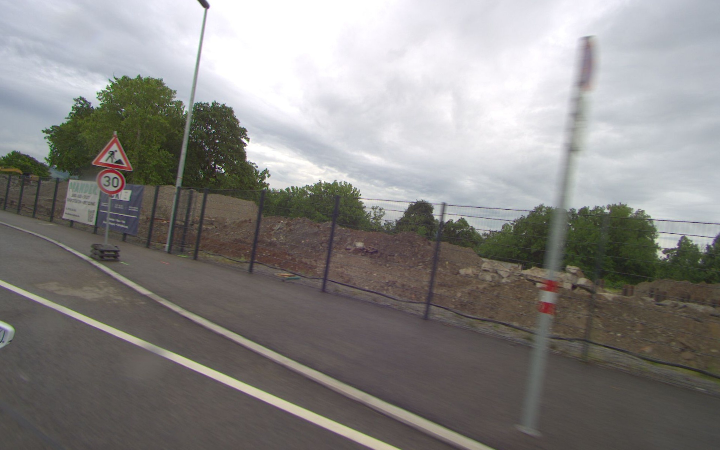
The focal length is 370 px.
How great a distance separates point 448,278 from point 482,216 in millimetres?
14343

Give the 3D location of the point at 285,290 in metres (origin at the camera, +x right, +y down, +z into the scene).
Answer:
(-1.62, 1.13, 7.90)

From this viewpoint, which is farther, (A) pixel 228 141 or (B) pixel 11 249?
(A) pixel 228 141

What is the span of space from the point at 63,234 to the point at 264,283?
397 inches

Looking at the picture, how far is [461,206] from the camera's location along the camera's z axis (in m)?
6.49

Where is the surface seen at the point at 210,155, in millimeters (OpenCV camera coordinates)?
(-27929, -14155, 68376)

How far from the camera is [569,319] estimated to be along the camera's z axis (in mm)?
13494

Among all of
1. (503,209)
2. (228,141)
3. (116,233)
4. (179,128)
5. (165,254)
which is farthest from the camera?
(228,141)

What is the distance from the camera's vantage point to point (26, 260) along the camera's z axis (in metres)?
7.75

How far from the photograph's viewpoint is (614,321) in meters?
13.2

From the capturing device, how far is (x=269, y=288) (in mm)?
7733

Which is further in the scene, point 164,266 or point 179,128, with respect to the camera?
point 179,128

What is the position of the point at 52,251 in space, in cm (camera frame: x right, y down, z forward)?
(-794, 40, 950)

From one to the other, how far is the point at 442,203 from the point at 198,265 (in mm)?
6841

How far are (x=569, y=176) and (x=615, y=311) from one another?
1336 cm

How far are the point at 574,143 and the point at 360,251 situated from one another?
21.6 meters

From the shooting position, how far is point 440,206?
677cm

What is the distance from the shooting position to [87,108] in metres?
66.3

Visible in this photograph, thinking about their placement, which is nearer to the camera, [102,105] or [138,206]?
[138,206]

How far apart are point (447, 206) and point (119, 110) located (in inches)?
2738

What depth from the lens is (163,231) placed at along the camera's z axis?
1033 inches

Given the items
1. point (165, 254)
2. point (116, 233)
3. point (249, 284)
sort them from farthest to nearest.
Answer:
point (116, 233), point (165, 254), point (249, 284)

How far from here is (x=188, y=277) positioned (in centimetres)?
795
